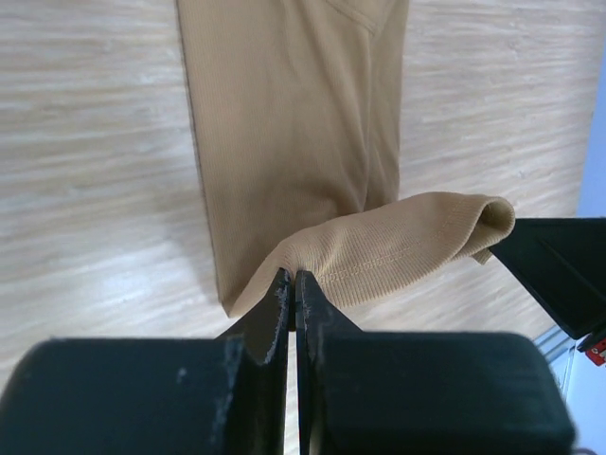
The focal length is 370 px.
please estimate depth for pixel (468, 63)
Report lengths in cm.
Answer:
Approx. 32.3 centimeters.
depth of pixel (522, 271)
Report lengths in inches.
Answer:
Approx. 8.3 inches.
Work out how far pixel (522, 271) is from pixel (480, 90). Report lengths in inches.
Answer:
Approx. 8.0 inches.
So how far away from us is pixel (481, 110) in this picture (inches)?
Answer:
Approx. 13.7 inches.
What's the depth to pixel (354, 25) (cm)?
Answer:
Approx. 25.5 centimeters.
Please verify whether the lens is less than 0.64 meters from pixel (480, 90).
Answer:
Yep.
